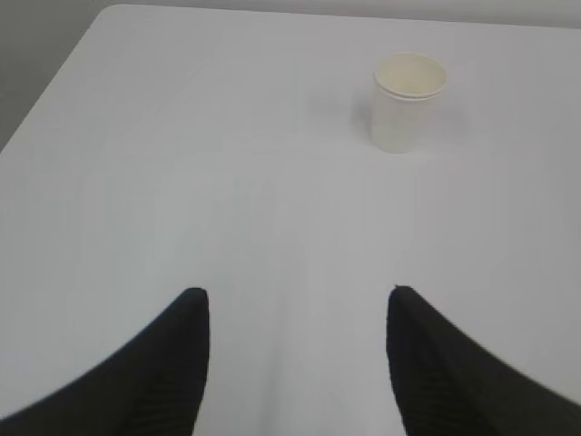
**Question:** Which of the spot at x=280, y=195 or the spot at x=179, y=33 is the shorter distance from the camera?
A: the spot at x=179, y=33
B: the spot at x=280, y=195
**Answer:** B: the spot at x=280, y=195

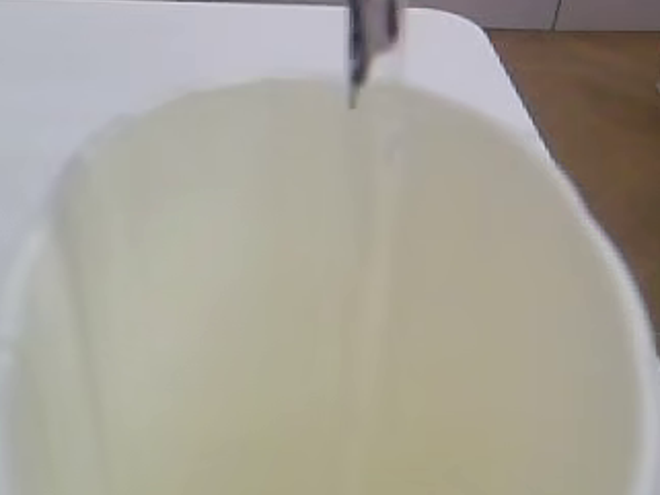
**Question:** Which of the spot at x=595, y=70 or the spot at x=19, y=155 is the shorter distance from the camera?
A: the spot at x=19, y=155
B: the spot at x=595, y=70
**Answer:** A: the spot at x=19, y=155

